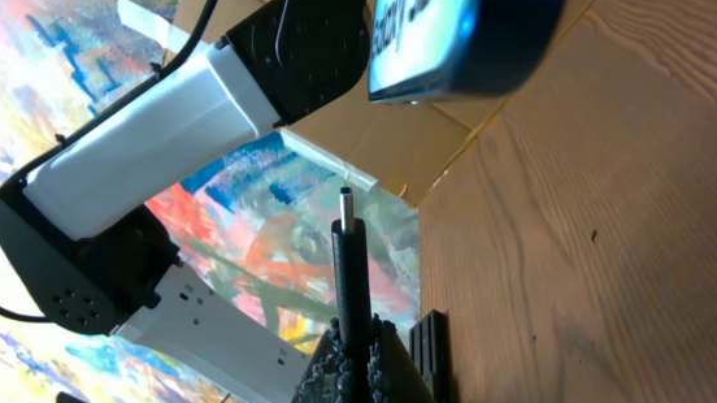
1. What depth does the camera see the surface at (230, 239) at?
Roughly 1.084 metres.
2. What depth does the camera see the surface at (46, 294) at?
Roughly 0.282 metres.
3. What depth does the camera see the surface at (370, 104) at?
Roughly 0.823 metres.
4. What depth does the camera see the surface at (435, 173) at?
Roughly 0.893 metres.
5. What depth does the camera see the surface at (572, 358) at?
Roughly 0.379 metres.
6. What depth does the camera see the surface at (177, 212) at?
Roughly 1.055 metres.
